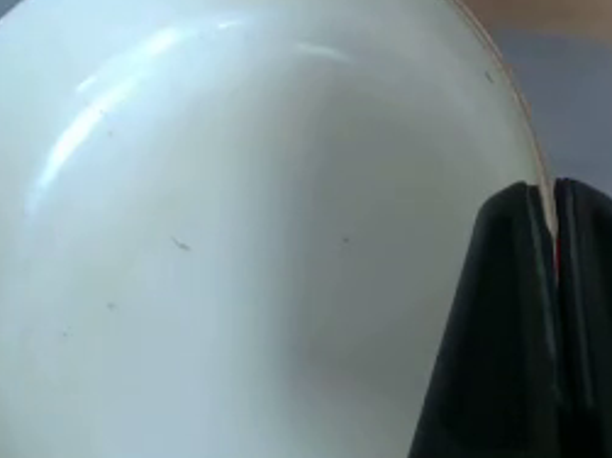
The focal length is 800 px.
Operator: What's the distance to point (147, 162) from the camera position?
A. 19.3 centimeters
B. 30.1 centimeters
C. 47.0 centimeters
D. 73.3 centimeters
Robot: A
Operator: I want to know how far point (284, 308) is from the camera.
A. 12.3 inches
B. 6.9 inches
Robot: B
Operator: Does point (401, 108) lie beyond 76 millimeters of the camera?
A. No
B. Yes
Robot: B
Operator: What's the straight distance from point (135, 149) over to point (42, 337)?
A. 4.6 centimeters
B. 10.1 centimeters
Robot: A
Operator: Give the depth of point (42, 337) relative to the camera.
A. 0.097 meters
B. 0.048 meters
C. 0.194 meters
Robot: C
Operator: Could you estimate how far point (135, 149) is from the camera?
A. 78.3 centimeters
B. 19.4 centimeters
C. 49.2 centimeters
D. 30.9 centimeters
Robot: B
